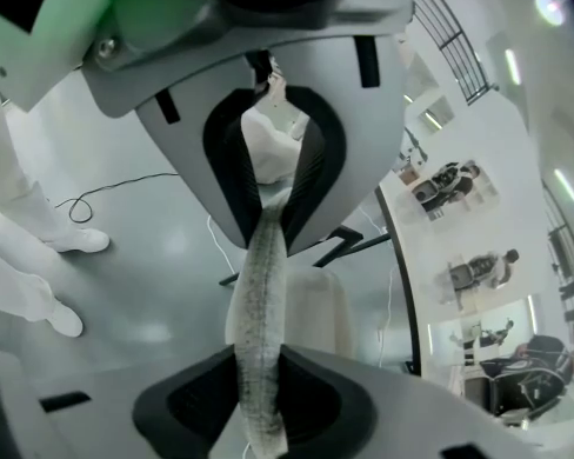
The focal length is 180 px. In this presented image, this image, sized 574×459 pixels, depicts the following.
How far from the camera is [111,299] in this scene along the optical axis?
494mm

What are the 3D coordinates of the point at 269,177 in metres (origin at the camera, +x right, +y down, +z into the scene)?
(-0.117, -0.378, 1.267)

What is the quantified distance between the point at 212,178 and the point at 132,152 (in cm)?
137.1

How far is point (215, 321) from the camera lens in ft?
2.32

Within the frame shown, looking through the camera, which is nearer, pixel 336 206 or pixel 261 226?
pixel 336 206

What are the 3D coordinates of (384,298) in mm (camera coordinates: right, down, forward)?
(998, 661, 1627)

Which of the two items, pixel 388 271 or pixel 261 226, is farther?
pixel 388 271

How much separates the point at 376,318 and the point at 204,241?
1582 mm

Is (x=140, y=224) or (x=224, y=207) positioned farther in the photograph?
(x=140, y=224)

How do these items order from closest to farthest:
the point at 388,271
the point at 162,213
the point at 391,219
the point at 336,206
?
the point at 336,206 < the point at 391,219 < the point at 162,213 < the point at 388,271

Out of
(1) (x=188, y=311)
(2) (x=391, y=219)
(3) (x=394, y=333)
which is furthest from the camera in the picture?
(3) (x=394, y=333)

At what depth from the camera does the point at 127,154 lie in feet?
2.81

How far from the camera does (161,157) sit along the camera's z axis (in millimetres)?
987

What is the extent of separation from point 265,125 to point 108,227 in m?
0.97

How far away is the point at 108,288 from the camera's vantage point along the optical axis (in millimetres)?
507

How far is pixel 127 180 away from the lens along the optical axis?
2.571 ft

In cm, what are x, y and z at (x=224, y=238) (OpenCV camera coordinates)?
(-35.1, 4.5, 95.0)

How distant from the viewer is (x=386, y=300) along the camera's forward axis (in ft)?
5.36

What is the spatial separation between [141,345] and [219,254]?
1.875 ft

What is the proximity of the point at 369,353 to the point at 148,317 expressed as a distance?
1.60 m

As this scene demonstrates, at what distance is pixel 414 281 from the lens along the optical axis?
1.149 ft

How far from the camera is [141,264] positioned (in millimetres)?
641

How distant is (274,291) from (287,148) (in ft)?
3.68
